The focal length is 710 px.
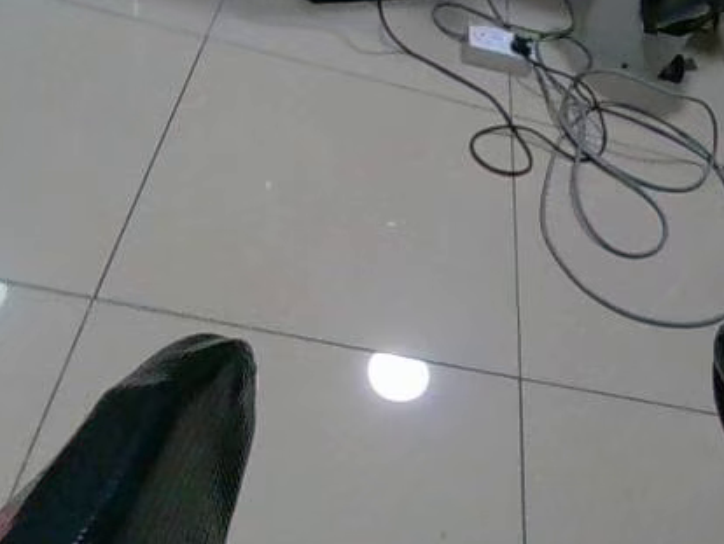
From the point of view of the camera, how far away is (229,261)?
96.2 centimetres

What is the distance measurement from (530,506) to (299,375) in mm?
320

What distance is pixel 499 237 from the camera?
1079 mm

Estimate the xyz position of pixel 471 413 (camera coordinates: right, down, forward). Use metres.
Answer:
(0.138, 0.180, 0.891)

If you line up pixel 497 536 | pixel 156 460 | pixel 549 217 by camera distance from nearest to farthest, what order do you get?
pixel 156 460
pixel 497 536
pixel 549 217

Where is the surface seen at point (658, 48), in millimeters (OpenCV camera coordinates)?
(590, -446, 1365)

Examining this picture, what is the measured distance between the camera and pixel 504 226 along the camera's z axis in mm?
1095

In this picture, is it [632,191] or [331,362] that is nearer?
[331,362]

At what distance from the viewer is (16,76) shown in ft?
3.58

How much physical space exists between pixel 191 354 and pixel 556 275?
101.0 centimetres

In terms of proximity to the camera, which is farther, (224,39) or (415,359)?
(224,39)

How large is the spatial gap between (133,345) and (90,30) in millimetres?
589

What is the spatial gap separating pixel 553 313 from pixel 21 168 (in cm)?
75.3

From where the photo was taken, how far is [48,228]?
94.7 cm

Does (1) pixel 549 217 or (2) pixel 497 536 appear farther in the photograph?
(1) pixel 549 217

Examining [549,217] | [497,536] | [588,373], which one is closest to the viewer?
[497,536]

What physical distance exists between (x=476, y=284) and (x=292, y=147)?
354 mm

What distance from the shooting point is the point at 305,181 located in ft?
3.52

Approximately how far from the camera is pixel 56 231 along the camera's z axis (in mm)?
946

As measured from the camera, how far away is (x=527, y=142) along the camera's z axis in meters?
1.23

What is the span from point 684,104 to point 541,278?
64.3cm

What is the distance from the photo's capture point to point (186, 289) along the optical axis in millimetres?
928

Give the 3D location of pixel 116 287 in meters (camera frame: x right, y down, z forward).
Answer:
(-0.301, 0.020, 0.912)
